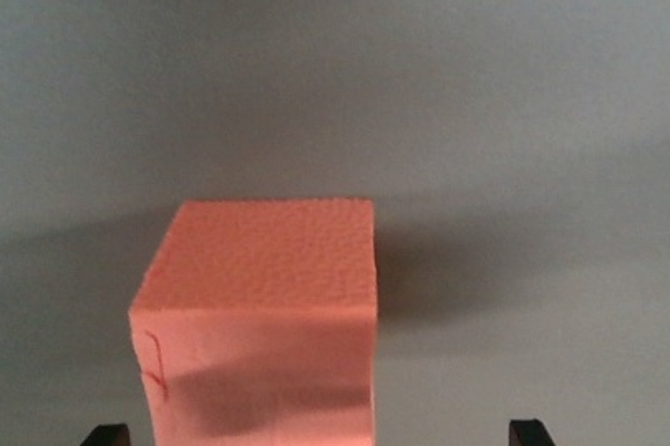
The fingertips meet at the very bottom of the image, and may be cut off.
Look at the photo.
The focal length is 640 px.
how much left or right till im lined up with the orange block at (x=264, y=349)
left 0.014 m
